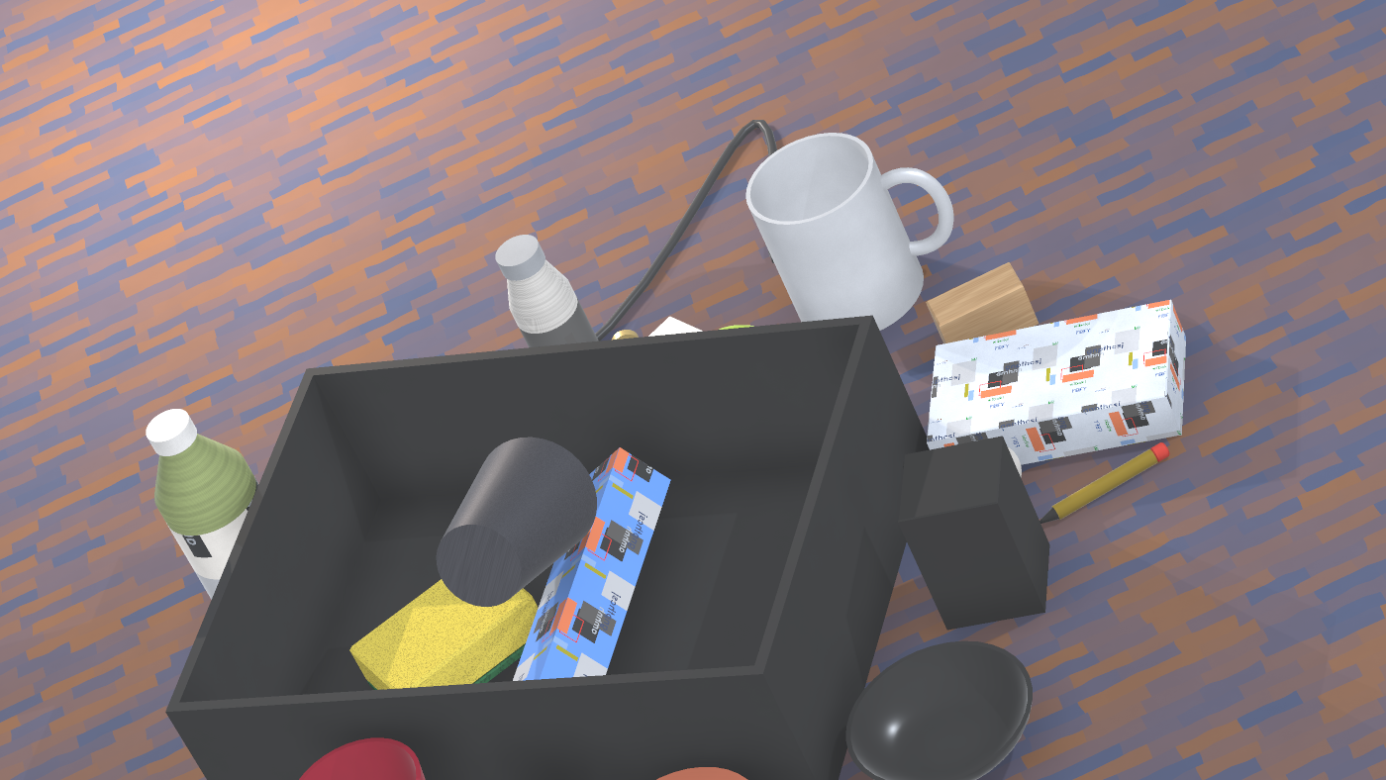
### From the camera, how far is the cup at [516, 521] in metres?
3.06

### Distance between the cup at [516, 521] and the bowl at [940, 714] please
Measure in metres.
0.29

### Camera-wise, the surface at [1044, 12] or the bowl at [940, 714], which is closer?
bowl at [940, 714]

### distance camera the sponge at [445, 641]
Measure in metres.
3.16

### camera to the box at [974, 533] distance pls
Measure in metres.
3.00

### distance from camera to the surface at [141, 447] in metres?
3.48

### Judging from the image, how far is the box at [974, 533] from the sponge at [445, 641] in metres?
0.37

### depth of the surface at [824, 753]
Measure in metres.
2.98

